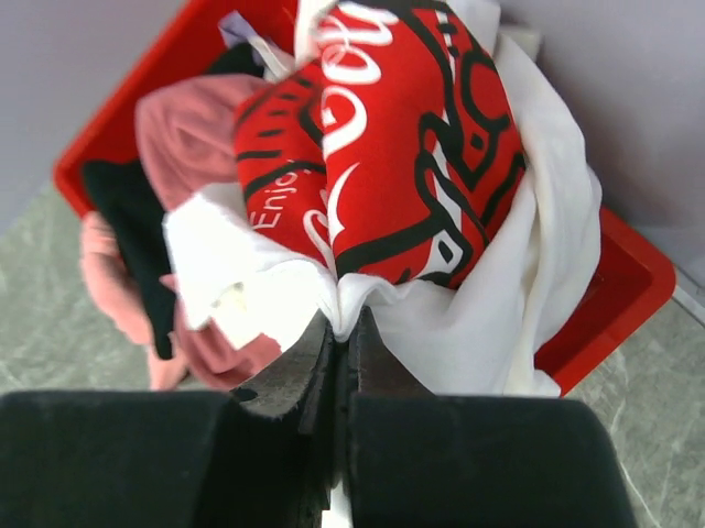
Seen from the camera, the white tee seen at x=540, y=286 lies at a depth of 0.185 meters.
The distance from the camera to the bin seen at x=628, y=288 is 0.292 meters.
When the surface at x=68, y=187 and the surface at x=632, y=305 are compared by camera distance, the farther is the surface at x=68, y=187.
